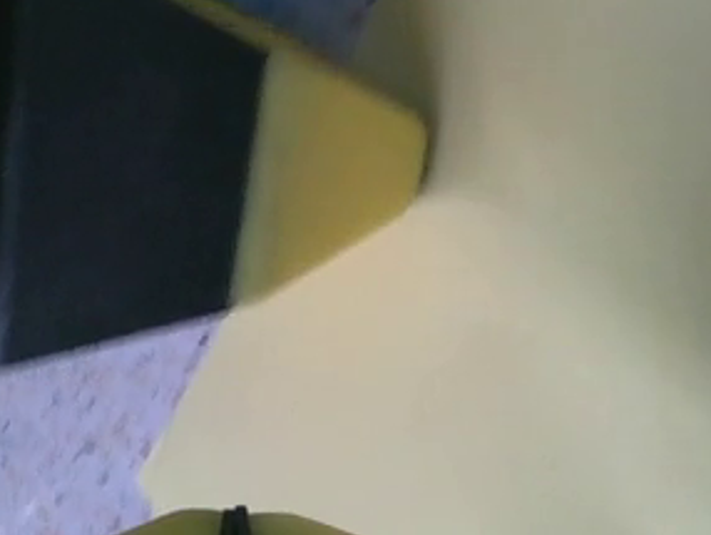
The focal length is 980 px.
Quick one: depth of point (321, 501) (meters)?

0.177 meters

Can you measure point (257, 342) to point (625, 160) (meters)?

0.077 meters

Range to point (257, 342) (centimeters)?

18.4 centimeters

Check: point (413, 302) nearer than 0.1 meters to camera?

no

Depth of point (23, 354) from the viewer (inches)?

5.0 inches

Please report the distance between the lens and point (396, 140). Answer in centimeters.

14.6 centimeters

